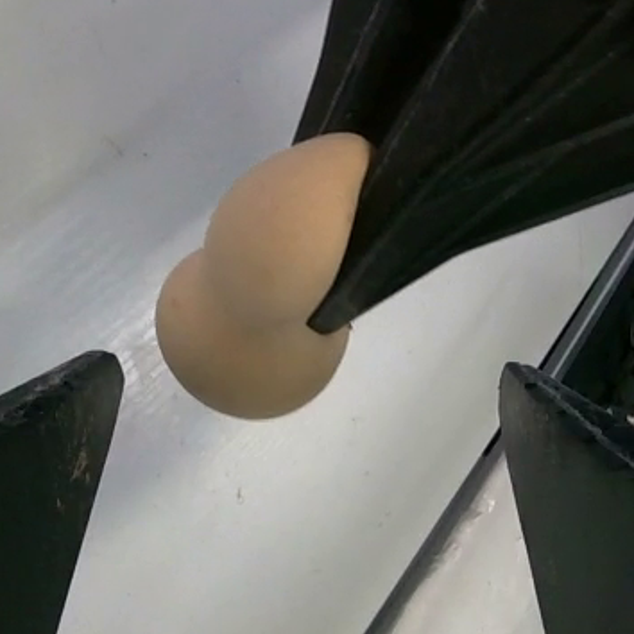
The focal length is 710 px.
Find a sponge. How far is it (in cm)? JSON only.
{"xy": [253, 310], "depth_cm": 11.0}
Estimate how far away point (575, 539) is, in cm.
10.3
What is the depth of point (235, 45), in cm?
27.0
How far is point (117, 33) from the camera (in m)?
0.237
